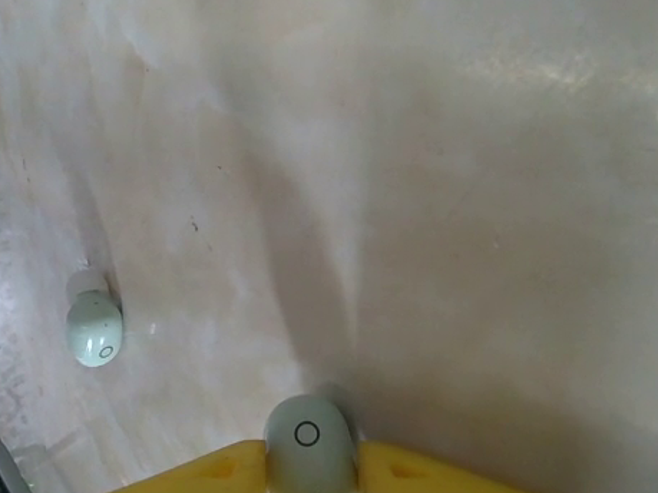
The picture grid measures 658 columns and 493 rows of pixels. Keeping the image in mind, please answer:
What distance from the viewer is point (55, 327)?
215 millimetres

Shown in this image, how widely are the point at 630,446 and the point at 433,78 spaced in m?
0.050

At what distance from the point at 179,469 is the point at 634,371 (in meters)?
0.060

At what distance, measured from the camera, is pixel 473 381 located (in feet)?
0.256

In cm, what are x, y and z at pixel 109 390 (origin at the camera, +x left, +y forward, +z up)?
(7.3, 18.4, -4.8)

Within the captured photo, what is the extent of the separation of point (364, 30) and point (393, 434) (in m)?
0.062

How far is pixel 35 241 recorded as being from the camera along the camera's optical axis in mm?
214

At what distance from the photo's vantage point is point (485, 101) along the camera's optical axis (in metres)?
0.070

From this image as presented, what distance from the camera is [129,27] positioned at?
130 mm

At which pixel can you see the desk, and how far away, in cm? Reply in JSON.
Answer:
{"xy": [526, 165], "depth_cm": 6.7}

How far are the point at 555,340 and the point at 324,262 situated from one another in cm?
4.0

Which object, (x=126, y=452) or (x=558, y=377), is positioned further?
(x=126, y=452)

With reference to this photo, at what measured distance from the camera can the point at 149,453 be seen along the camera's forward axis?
169 millimetres

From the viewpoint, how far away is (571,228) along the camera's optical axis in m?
0.065

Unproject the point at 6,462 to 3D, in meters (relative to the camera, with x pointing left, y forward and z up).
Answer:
(0.204, 0.345, -0.136)

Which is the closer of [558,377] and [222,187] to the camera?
[558,377]

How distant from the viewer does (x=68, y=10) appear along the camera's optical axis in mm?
154

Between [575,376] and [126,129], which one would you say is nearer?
[575,376]
